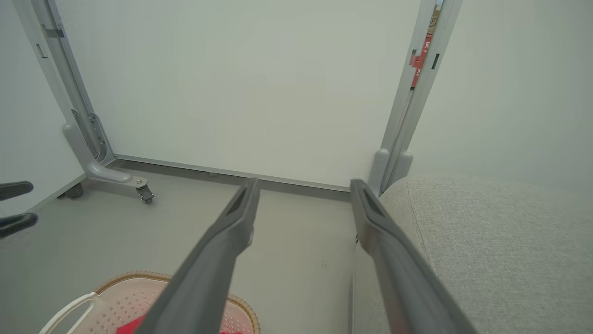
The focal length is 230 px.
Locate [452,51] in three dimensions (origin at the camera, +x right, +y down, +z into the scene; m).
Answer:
(0.359, -0.264, 0.506)

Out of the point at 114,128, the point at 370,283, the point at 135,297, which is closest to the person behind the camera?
the point at 370,283

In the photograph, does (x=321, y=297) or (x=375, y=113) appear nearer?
(x=321, y=297)

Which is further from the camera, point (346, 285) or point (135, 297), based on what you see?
point (346, 285)

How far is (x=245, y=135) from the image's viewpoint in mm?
704

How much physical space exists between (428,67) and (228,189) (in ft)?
2.319

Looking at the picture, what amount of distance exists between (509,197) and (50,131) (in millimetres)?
1023

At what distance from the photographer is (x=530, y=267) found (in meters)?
0.209

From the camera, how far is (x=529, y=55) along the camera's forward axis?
48.0 centimetres

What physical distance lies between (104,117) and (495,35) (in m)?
1.126

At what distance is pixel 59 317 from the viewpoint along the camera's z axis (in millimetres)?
304

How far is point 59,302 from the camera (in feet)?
1.555

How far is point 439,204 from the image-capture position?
305 mm

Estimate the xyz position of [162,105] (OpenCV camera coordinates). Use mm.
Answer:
(-409, -189, 692)

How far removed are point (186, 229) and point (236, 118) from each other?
1.168 ft

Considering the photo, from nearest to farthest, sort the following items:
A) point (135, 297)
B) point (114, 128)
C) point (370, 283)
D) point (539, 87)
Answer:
point (370, 283), point (135, 297), point (539, 87), point (114, 128)

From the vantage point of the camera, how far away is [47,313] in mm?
454

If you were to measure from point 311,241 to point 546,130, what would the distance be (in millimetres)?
684

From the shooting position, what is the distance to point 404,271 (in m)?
0.065

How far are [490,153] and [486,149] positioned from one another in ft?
0.072

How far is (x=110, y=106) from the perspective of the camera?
72.2 cm

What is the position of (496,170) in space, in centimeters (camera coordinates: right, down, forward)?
(57.5, 1.2, 63.2)

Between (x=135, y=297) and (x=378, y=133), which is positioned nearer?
(x=135, y=297)
